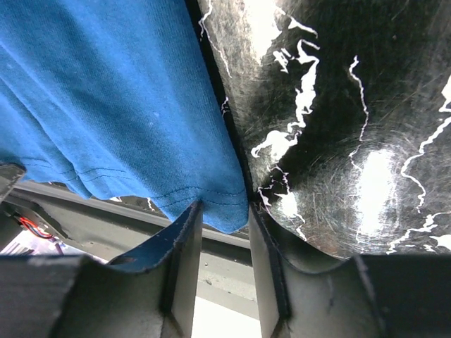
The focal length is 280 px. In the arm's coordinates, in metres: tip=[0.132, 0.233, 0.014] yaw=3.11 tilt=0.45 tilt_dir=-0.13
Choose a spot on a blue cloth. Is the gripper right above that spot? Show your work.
Blue cloth: pixel (110, 114)
Spot straight below the gripper: (225, 207)
Error right in the picture ≈ -0.053 m
Error up in the picture ≈ 0.049 m
Picture right, in the arm's axes = (cos(yaw), sin(yaw)) = (cos(3.11), sin(3.11)) = (-1.000, 0.032)
Picture up, in the arm's axes = (-sin(yaw), cos(yaw)) = (-0.032, -1.000)
Move = error right × picture right + error up × picture up = -0.053 × (-1.000, 0.032) + 0.049 × (-0.032, -1.000) = (0.051, -0.051) m
New position = tip + move = (0.132, 0.233) + (0.051, -0.051) = (0.183, 0.182) m
Length of the move = √(0.051² + (-0.051)²) = 0.072 m
Lined up (within 0.02 m)? 0.072 ≥ 0.02, so no
